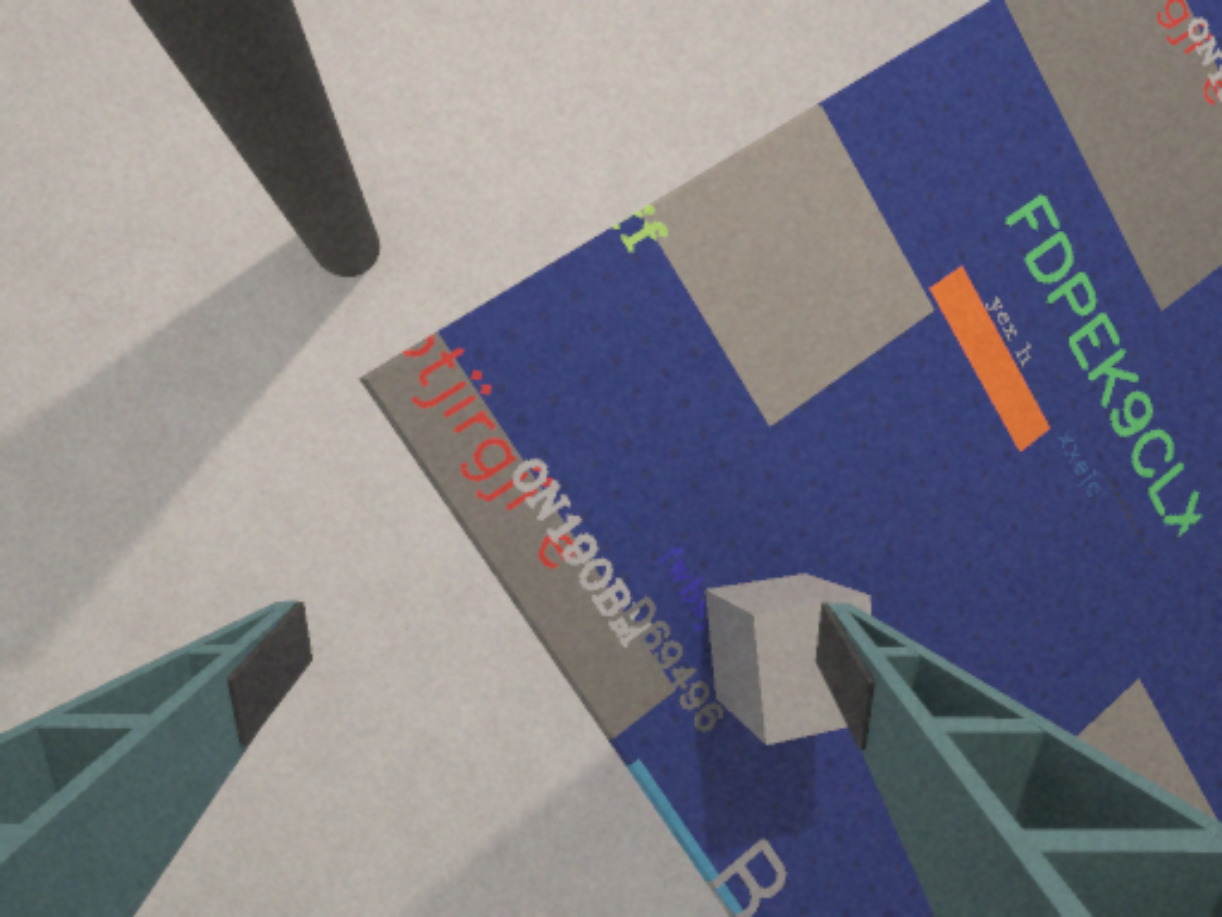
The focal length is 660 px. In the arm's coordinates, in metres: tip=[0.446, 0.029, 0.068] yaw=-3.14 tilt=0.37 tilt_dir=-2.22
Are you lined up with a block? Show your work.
Block: at (774, 655)
Where the gripper would land: (522, 564)
Offset right in the picture ≈ 0.066 m
Offset up in the picture ≈ -0.021 m
Picture right, in the arm's axes = (cos(yaw), sin(yaw)) = (cos(-3.14), sin(-3.14)) = (-1.000, -0.002)
Picture up, in the arm's axes = (-sin(yaw), cos(yaw)) = (0.002, -1.000)
Move = offset right × picture right + offset up × picture up = 0.066 × (-1.000, -0.002) + (-0.021) × (0.002, -1.000) = (-0.066, 0.021) m
New position = tip + move = (0.446, 0.029) + (-0.066, 0.021) = (0.380, 0.050) m
Length of the move = √((-0.066)² + 0.021²) = 0.069 m
Lined up (within 0.02 m)? 0.069 ≥ 0.02, so no
